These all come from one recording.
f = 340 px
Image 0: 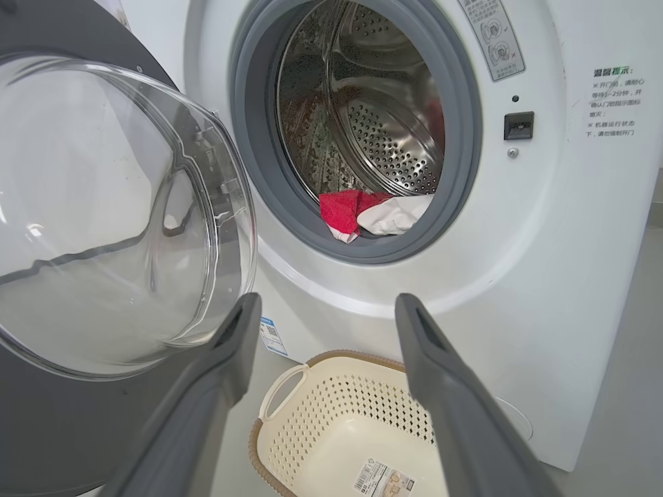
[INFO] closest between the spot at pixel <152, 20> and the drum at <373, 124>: the spot at pixel <152, 20>
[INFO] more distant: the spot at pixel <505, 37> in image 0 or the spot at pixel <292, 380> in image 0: the spot at pixel <292, 380> in image 0
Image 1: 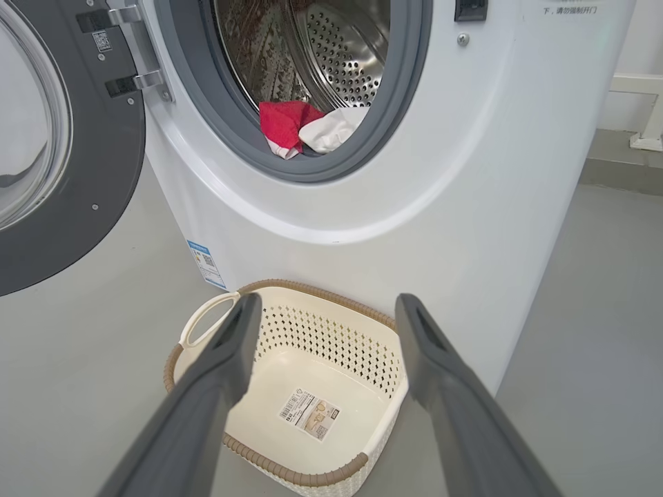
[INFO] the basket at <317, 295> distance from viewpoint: 498 mm
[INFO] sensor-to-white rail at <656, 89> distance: 794 mm
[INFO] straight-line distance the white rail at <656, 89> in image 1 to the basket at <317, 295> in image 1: 957 mm
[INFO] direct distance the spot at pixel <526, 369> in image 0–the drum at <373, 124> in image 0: 540 mm
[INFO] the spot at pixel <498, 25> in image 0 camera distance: 255 mm
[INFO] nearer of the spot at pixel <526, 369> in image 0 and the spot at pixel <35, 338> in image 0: the spot at pixel <35, 338> in image 0
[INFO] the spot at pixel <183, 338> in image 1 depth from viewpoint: 435 mm
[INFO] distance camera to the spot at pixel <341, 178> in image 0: 710 mm
